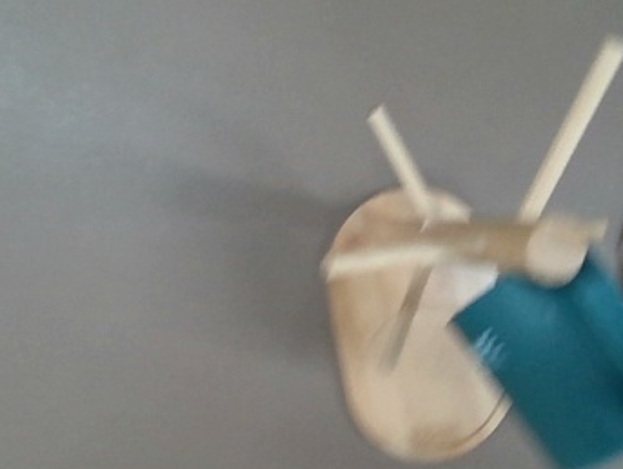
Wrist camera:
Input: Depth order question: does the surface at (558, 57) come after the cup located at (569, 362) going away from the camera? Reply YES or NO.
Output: YES
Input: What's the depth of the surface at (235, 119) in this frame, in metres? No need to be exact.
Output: It's roughly 0.55 m from the lens.
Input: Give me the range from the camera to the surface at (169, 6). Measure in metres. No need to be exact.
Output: Somewhere near 0.54 m.
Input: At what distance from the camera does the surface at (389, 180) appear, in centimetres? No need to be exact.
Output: The depth is 56 cm.
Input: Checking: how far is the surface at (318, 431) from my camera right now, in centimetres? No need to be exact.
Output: 56 cm or so.
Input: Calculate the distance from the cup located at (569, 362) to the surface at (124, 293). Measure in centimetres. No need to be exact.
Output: 35 cm
